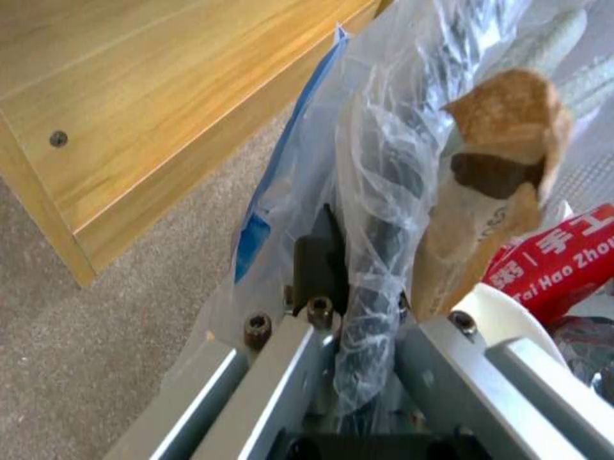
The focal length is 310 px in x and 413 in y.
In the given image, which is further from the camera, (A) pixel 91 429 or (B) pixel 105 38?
(B) pixel 105 38

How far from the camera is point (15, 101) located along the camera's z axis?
329mm

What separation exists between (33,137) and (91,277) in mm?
122

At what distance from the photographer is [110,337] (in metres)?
0.34

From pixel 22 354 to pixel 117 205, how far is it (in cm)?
15.1

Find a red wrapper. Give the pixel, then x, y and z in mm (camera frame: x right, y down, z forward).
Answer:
(556,261), at (158, 14, 195)

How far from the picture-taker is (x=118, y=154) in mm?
331

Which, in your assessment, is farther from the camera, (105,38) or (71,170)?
(105,38)

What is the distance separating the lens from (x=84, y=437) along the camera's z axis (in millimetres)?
312

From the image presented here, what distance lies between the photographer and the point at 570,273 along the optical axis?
7.55 inches

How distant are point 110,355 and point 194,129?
8.37 inches

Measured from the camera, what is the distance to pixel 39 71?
0.35 m

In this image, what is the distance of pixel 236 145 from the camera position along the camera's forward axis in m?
0.46

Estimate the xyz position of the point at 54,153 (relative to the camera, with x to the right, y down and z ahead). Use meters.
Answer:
(-0.253, -0.060, 0.313)

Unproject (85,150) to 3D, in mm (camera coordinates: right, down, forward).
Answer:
(-228, -64, 322)

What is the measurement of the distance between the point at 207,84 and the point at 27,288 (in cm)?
26.7

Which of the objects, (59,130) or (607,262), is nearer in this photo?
(607,262)

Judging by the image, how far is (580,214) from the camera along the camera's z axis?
0.624ft
